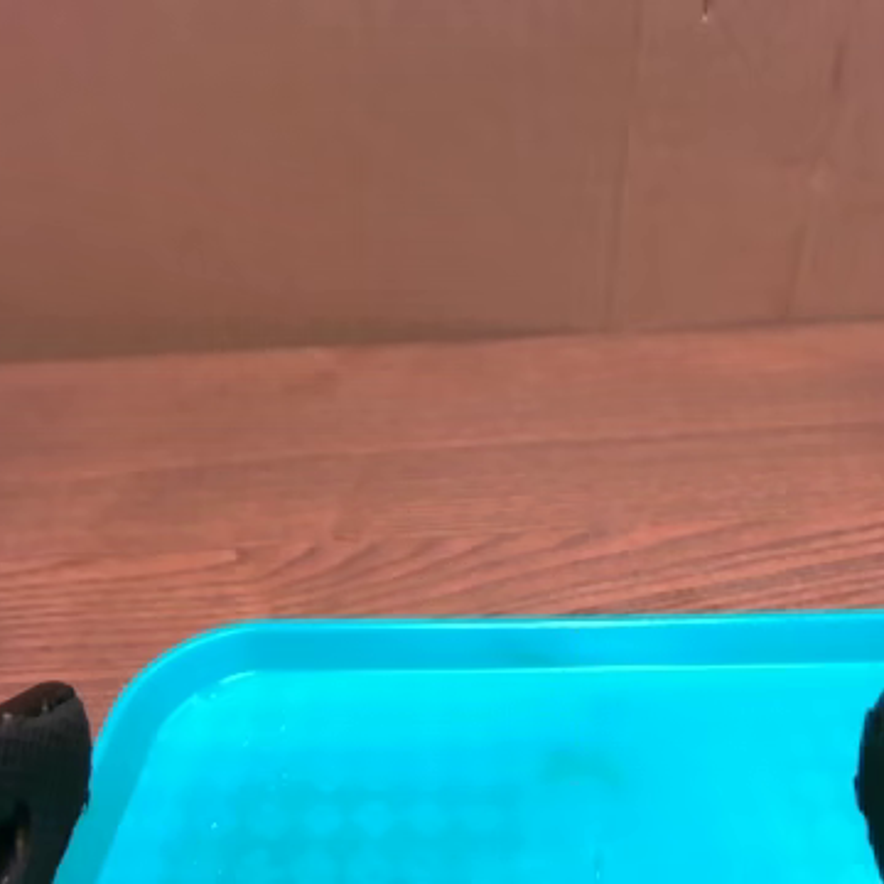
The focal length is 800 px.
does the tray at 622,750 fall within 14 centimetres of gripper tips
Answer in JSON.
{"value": false}
